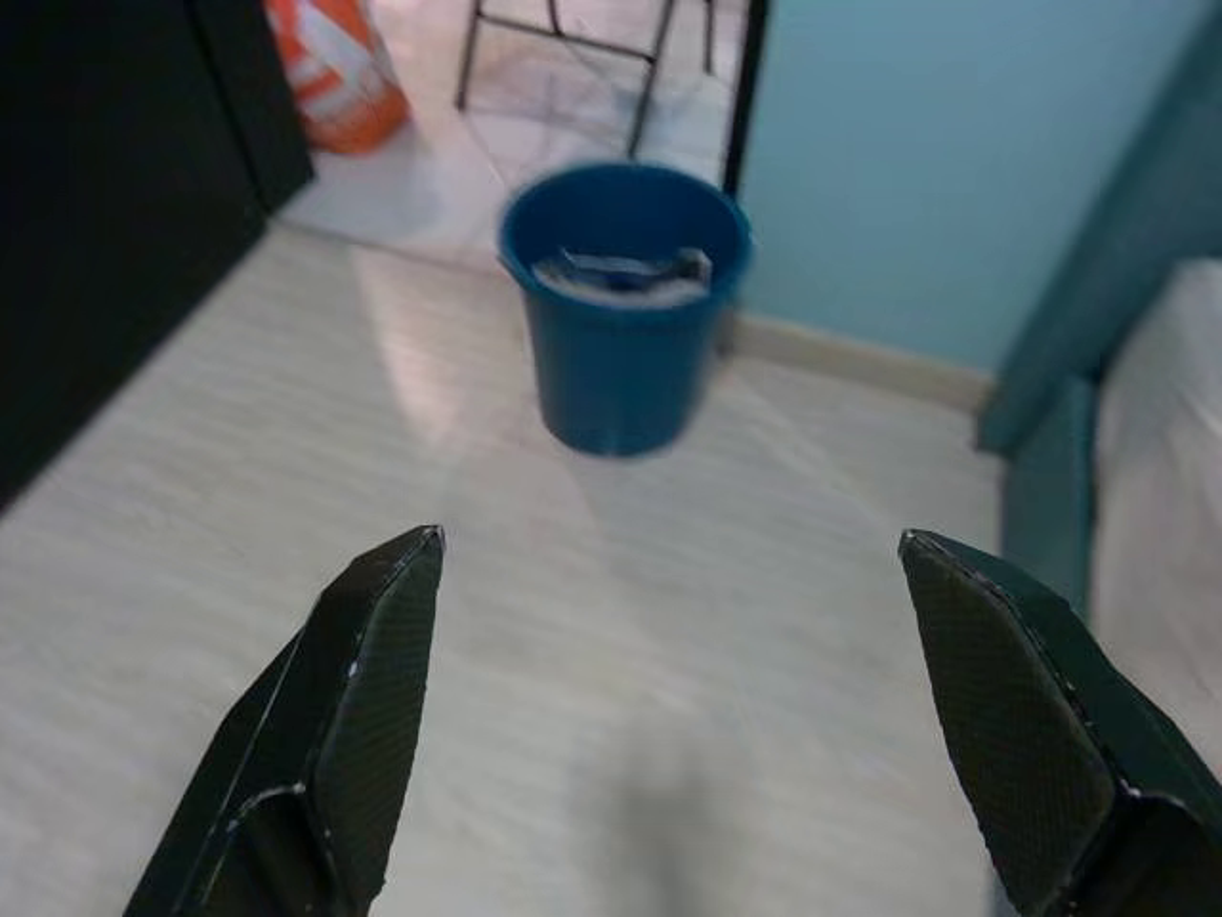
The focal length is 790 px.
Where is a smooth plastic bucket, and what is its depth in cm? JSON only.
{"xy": [623, 306], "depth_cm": 78.7}
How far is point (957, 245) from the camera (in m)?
0.900
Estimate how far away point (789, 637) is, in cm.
83.0
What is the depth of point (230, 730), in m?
0.073
